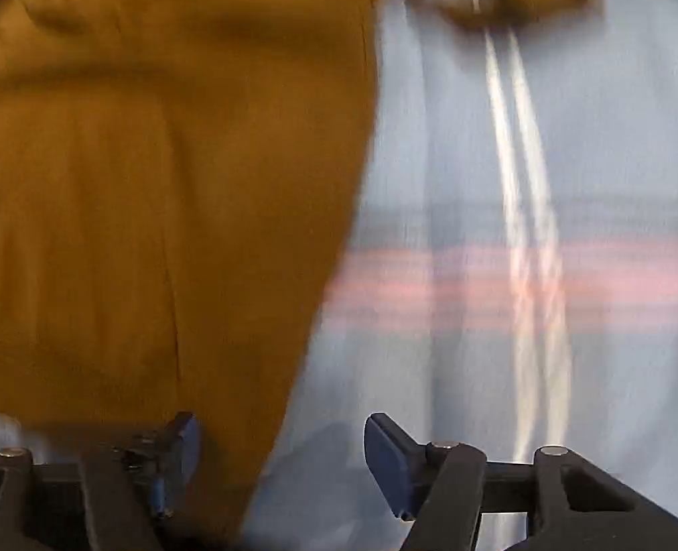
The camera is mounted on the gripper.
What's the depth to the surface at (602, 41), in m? 0.263 metres.
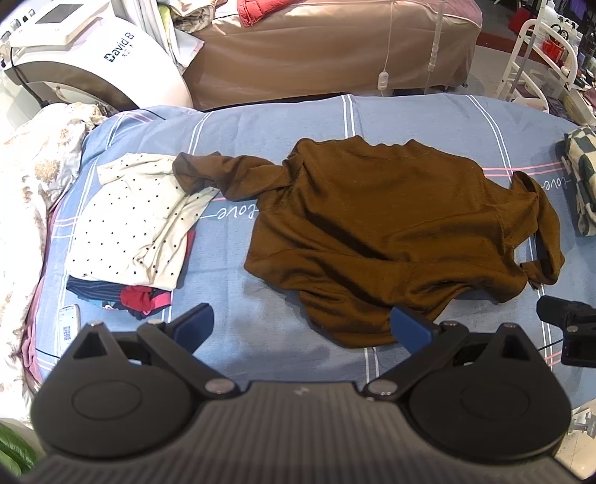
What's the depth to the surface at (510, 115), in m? 0.454 metres.
